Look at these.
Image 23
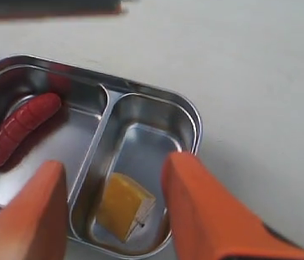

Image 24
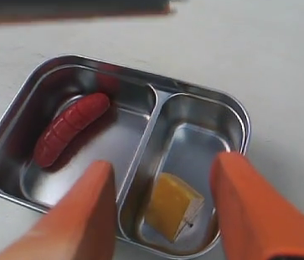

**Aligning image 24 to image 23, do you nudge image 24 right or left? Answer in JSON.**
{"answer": "left"}

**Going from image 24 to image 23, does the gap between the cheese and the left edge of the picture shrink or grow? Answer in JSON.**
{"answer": "shrink"}

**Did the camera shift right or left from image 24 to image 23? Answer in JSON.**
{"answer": "right"}

